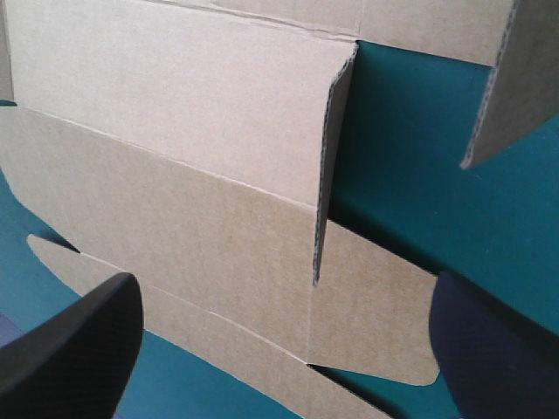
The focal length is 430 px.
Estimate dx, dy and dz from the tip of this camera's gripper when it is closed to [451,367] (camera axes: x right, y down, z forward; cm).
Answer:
(4.2, 1.3, -1.3)

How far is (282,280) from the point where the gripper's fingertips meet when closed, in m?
0.213

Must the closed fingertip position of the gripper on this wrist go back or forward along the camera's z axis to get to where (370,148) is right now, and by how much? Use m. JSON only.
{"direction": "forward", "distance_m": 0.117}

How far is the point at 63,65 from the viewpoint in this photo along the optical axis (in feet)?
1.055

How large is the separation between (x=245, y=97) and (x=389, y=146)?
0.089 meters

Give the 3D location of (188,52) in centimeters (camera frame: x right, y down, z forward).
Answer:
(-5.5, -8.3, 26.4)

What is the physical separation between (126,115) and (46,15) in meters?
0.087

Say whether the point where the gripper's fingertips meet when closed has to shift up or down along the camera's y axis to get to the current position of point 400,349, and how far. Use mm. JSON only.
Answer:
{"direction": "down", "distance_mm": 82}

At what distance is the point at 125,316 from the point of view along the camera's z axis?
110 millimetres

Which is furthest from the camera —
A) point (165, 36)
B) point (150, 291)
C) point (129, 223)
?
point (150, 291)

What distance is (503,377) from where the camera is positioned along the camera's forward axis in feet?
0.283

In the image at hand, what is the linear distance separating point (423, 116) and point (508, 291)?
11.4 centimetres

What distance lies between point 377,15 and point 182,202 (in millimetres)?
201

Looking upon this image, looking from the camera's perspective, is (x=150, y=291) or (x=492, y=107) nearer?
(x=492, y=107)

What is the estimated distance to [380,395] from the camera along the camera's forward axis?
0.352 metres

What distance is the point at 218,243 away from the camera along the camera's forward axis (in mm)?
344

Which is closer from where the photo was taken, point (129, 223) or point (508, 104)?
point (508, 104)

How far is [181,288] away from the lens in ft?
1.350

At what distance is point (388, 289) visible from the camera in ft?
0.923

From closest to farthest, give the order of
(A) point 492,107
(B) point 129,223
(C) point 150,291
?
(A) point 492,107 → (B) point 129,223 → (C) point 150,291

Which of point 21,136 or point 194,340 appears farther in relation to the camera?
point 194,340

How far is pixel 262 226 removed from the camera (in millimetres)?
309

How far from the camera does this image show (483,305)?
0.098 metres

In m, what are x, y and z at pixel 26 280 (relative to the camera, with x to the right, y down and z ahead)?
(-0.351, 0.127, 0.606)

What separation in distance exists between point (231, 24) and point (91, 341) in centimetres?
19.3

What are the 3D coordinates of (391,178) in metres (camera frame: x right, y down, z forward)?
(0.064, -0.006, 0.243)

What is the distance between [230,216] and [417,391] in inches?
7.56
